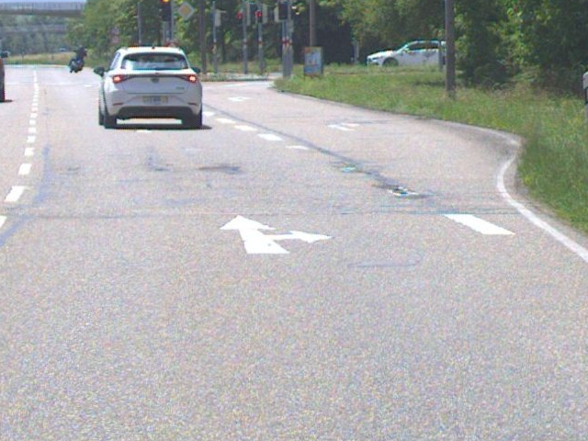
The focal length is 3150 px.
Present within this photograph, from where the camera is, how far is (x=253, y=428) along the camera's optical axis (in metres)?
12.2

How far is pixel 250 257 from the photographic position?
2145cm

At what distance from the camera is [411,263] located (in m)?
20.9

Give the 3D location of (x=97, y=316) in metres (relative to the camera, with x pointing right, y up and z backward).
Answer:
(-1.06, -0.51, -17.02)

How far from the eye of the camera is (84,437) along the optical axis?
11.9 m

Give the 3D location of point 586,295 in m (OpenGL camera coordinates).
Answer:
(1.70, -0.43, -18.27)

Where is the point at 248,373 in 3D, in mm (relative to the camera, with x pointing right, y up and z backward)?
(-203, -681, -14196)

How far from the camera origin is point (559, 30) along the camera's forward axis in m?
77.8

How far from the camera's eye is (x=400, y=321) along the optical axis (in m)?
16.7

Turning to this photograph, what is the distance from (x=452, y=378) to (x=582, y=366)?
2.57 feet

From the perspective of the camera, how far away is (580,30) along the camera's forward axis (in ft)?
255

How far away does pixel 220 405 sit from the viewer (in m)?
13.0

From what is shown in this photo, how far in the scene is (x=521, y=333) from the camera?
16011 mm
